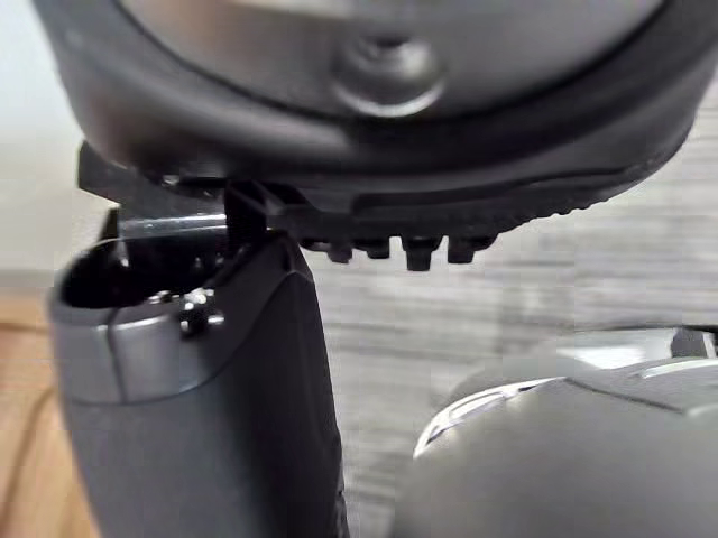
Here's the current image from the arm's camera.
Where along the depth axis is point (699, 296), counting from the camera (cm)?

It's about 46.3 centimeters away.

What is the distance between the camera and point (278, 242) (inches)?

Maybe 2.6 inches.

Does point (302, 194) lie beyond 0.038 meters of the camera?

yes

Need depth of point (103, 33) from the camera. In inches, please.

Estimated at 1.7 inches.

